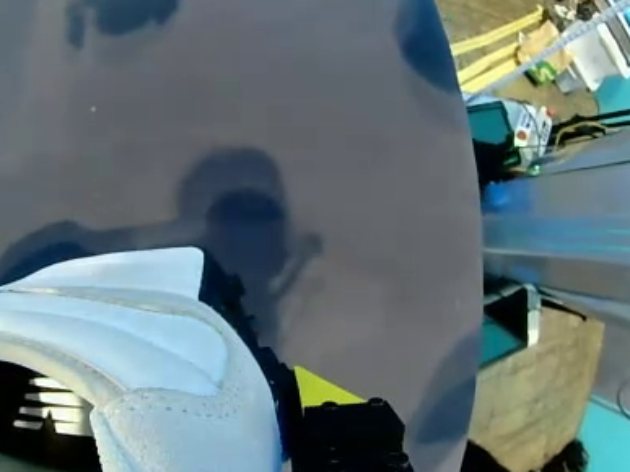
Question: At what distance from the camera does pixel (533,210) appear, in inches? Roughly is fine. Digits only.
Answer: 23

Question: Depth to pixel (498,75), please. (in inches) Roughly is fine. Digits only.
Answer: 51

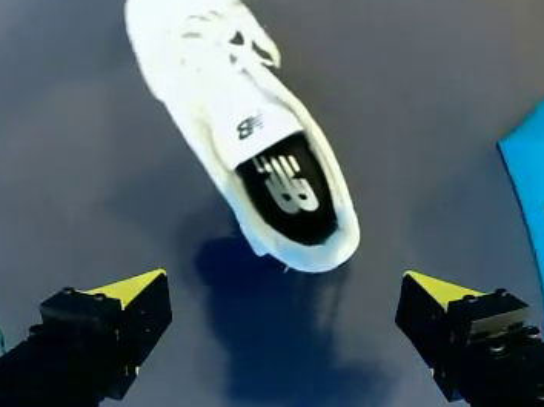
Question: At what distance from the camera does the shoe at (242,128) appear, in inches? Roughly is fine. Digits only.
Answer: 7

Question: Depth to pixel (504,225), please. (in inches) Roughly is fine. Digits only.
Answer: 12

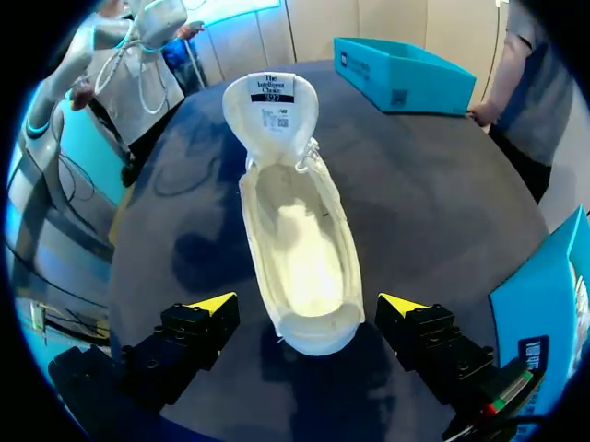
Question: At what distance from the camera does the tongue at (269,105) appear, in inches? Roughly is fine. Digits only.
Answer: 5

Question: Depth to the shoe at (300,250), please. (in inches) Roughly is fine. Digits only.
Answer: 8

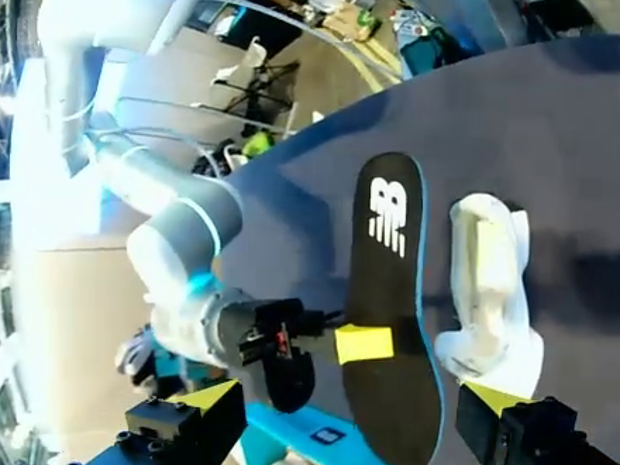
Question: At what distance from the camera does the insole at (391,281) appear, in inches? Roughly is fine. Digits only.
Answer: 8

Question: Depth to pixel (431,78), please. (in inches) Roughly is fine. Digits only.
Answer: 17

